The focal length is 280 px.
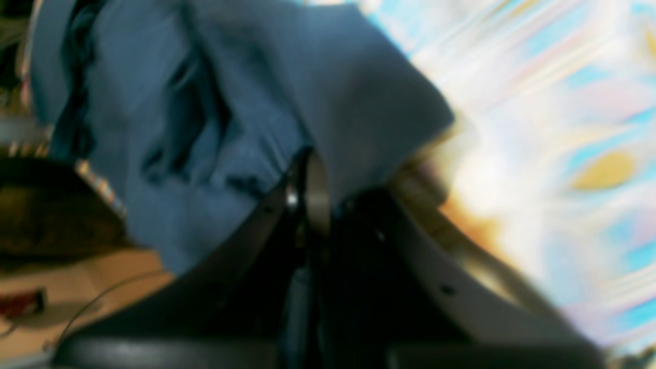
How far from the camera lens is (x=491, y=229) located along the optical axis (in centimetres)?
8.7

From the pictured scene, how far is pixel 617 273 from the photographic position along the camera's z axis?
2.81 inches

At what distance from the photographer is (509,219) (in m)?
0.084

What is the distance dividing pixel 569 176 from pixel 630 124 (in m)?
0.017

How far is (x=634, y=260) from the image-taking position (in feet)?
0.228

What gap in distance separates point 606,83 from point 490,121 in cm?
2.7

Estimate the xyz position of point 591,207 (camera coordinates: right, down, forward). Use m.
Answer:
(0.070, 0.006, 0.073)

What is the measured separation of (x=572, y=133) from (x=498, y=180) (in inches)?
0.83

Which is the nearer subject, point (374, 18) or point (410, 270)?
point (410, 270)

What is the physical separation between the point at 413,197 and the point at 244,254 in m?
0.060

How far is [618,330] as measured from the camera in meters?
0.072

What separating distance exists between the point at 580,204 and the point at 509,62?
44 mm

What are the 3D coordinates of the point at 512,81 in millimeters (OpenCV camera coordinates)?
(53, -30, 81)

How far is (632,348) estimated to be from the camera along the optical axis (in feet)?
0.233

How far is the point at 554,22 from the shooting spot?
0.244 feet

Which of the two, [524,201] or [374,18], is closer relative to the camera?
[524,201]

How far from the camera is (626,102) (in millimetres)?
68

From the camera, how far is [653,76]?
6.5cm

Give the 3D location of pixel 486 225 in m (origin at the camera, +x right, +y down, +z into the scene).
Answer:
(0.049, 0.013, 0.088)

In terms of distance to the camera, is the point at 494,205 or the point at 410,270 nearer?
the point at 410,270

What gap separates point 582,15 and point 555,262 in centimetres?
6.6
